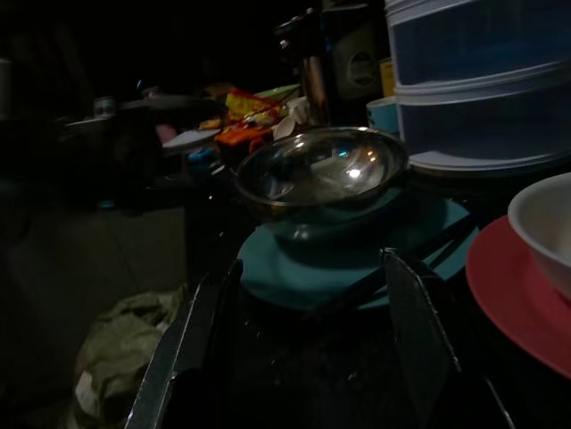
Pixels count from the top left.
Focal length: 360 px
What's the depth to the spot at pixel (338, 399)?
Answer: Looks like 0.199 meters.
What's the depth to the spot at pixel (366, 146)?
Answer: Looks like 0.381 meters.
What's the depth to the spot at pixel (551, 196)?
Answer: Looks like 0.252 meters.
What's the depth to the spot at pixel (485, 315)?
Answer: Looks like 0.220 meters.
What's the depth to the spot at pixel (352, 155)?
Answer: Looks like 0.383 meters.
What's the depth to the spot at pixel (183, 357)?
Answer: Looks like 0.068 meters.
